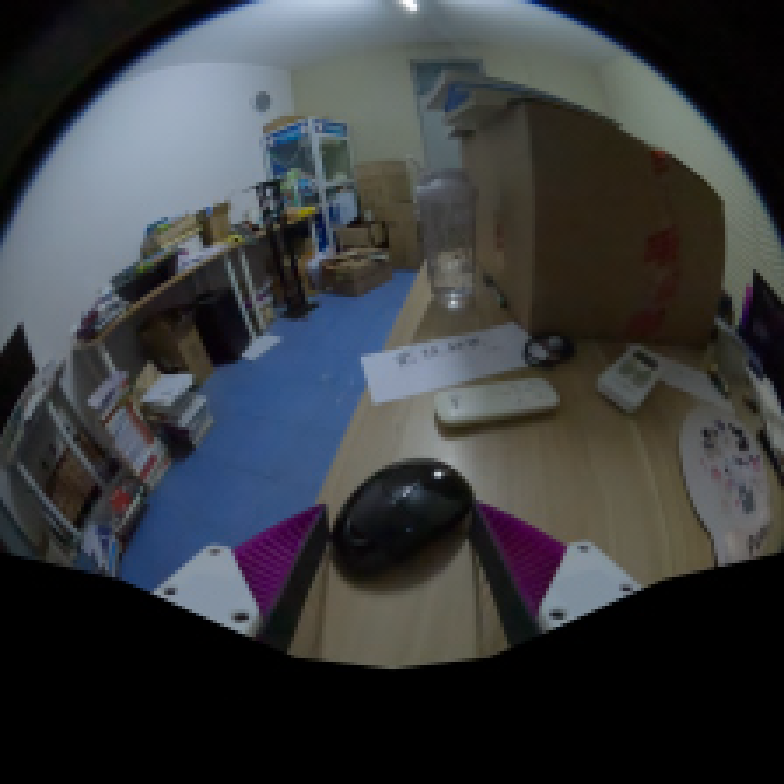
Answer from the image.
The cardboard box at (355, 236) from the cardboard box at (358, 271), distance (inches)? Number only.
25.1
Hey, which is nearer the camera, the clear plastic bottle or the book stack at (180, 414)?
clear plastic bottle
